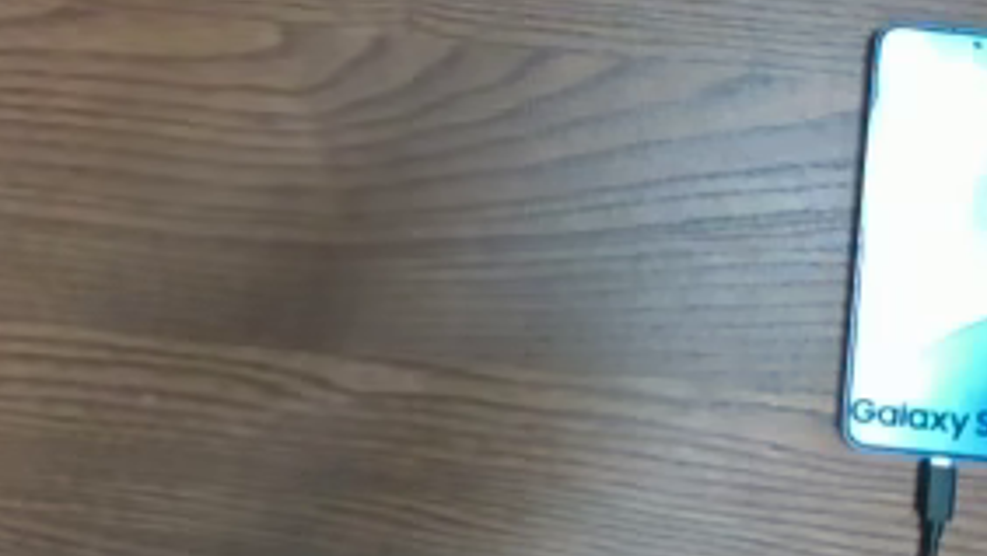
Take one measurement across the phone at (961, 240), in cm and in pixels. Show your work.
Real size ~ 15.7 cm
Edge pixels: (943, 457), (979, 32)
Apparent size = sqrt((979 - 943)**2 + (457 - 32)**2) = 427 px
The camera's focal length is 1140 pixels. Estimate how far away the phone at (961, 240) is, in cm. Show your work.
Distance = focal length * real size / apparent size = 1140 * 15.7 / 427 = 41.9 cm
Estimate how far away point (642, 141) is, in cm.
43.0
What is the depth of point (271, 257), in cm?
42.8
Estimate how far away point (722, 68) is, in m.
0.432
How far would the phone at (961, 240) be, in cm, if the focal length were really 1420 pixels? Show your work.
Distance = focal length * real size / apparent size = 1420 * 15.7 / 427 = 52.2 cm
